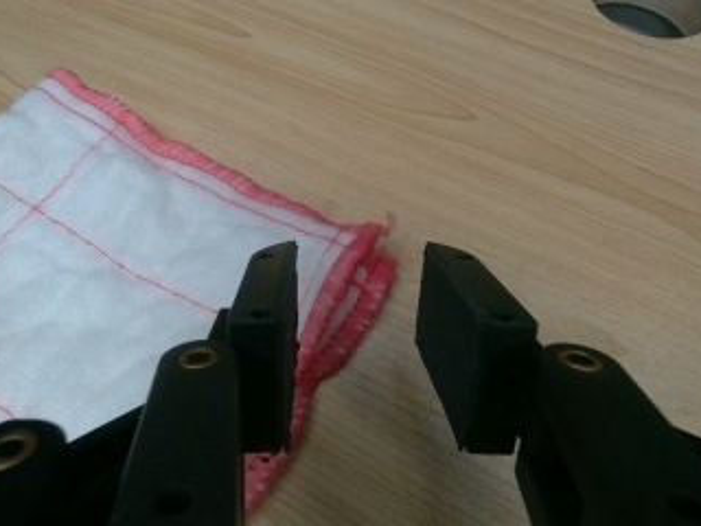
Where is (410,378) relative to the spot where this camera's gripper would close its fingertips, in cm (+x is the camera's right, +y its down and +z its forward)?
(1.6, 2.3, 1.8)

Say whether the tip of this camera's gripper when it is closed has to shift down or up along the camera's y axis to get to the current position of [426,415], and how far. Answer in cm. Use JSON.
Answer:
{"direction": "down", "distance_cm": 3.1}

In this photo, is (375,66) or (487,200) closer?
(487,200)

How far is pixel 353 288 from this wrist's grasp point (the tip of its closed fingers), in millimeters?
25

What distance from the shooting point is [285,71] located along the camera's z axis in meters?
0.184

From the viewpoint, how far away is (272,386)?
7.6 centimetres

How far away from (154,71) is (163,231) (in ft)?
0.251

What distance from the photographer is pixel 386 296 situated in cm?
14.1

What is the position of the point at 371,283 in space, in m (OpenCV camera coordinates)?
(0.006, 0.006, 0.140)

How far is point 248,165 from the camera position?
0.531ft

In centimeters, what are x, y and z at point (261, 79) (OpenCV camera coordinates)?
(-3.5, -7.1, 18.2)

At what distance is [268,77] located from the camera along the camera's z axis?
18.2cm

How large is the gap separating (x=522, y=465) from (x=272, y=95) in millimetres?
151

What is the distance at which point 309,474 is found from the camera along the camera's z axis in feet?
0.384

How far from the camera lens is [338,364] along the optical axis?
130 mm

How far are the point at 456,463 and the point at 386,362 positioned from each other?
30mm

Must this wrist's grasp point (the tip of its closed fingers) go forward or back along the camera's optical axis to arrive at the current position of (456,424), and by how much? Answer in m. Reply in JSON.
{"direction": "back", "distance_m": 0.028}

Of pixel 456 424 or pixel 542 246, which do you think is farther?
pixel 542 246

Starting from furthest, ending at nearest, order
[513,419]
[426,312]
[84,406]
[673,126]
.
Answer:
[673,126] > [84,406] > [426,312] > [513,419]

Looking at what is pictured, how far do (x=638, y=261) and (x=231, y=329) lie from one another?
132 millimetres

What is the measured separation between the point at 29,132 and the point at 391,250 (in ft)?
0.445

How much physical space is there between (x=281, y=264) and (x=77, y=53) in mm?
159

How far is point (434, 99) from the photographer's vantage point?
0.180m

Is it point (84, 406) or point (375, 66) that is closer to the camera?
point (84, 406)

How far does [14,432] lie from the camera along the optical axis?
0.057 m

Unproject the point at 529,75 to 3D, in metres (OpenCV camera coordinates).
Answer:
(0.068, -0.072, 0.189)

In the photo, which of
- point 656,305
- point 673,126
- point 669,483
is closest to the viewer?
point 669,483
